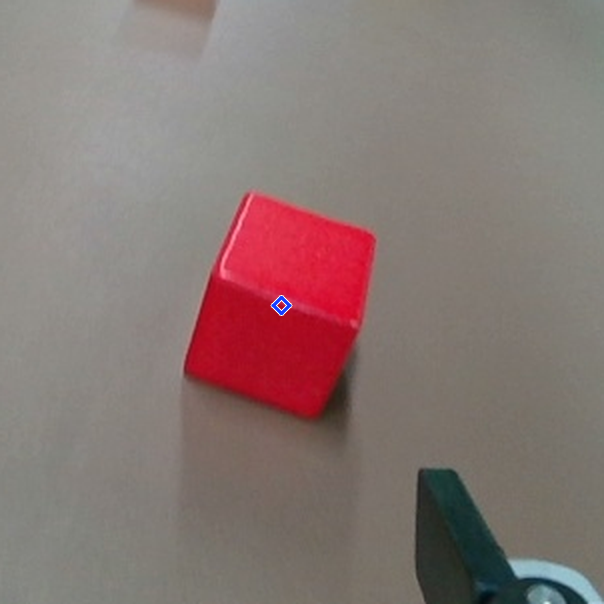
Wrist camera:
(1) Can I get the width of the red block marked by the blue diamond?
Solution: 5.0cm
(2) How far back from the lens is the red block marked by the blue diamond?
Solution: 24.2cm
